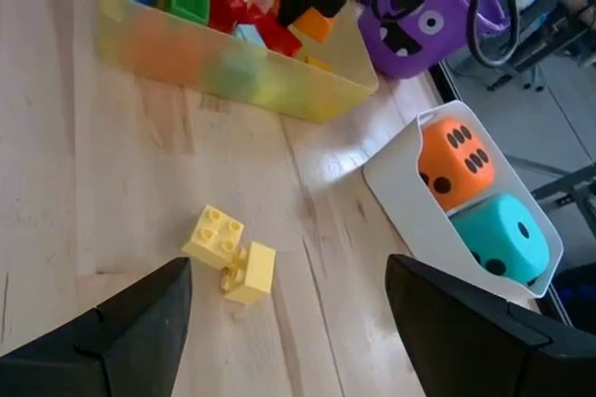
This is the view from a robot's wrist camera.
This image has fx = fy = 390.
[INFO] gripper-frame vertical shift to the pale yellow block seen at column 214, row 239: 0.052 m down
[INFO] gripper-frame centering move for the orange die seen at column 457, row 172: 0.171 m right, 0.037 m down
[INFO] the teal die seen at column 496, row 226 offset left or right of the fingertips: 0.202 m right
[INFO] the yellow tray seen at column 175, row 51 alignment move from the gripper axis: 0.077 m left, 0.066 m up
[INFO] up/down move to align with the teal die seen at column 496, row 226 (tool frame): 0.079 m down
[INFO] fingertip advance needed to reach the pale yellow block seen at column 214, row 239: 0.138 m
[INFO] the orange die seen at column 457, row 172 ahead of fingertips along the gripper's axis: 0.252 m
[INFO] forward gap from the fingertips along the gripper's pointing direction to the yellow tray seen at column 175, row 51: 0.219 m
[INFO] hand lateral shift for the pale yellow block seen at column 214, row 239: 0.042 m left
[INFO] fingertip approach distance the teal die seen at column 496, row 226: 0.225 m
